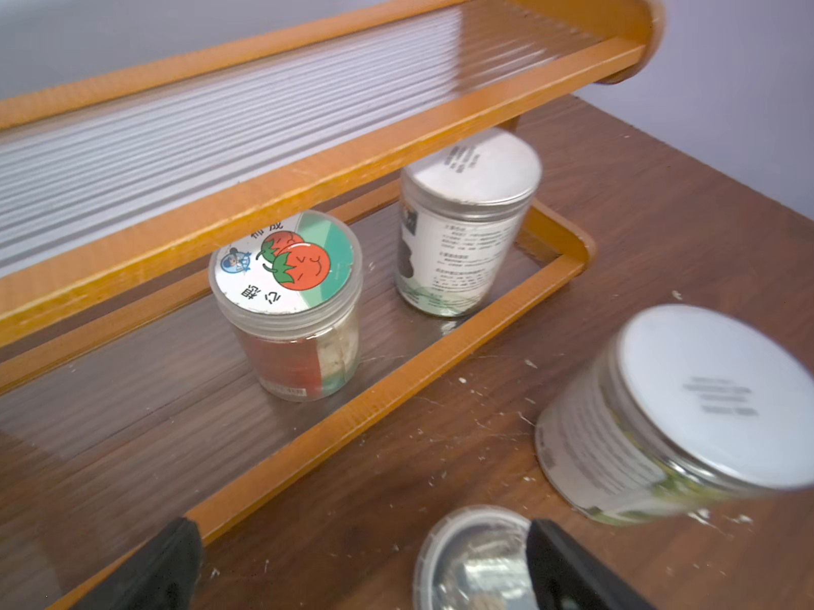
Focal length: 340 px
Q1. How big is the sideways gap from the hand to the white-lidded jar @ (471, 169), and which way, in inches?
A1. right by 2.8 inches

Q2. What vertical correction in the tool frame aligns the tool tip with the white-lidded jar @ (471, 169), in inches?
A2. up by 3.0 inches

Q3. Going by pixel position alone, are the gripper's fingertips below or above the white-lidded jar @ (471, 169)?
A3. below

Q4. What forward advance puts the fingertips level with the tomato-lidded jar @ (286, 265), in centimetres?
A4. 12.1 centimetres

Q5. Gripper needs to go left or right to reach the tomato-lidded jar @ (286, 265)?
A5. left

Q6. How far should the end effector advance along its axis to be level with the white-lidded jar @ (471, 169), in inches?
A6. 6.7 inches

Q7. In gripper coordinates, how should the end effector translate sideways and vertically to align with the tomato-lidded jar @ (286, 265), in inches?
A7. left by 1.6 inches, up by 1.3 inches

